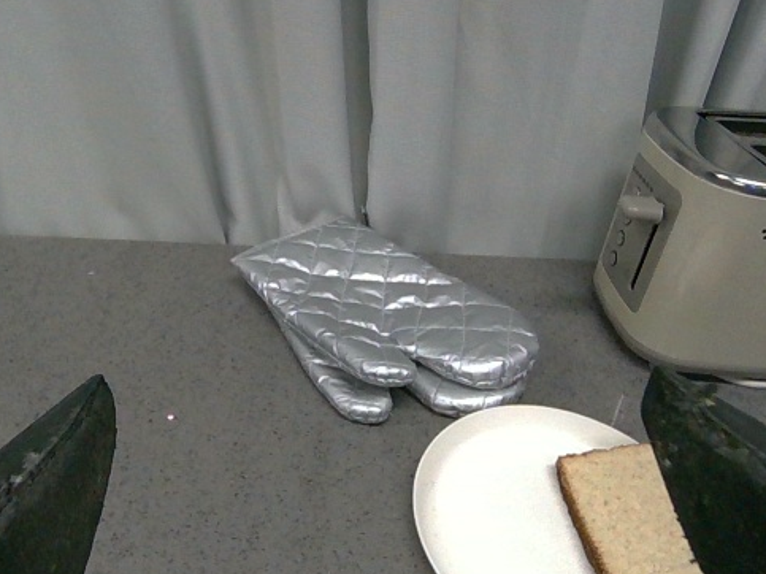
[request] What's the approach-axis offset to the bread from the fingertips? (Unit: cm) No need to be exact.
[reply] The bread is 16 centimeters ahead.
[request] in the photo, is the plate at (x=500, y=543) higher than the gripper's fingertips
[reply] No.
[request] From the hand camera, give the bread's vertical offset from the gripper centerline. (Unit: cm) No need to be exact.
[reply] Around 26 centimeters down, I think.
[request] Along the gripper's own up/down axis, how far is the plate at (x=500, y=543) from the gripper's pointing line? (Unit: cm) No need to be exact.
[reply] Jog 28 centimeters down.
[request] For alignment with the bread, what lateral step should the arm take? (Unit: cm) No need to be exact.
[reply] Around 18 centimeters to the right.
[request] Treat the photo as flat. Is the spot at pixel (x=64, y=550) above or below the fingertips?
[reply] In the photo, the spot at pixel (x=64, y=550) is below the fingertips.
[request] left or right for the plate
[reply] Right, that's it.
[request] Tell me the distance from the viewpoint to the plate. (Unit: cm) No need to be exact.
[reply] 40 centimeters, roughly.
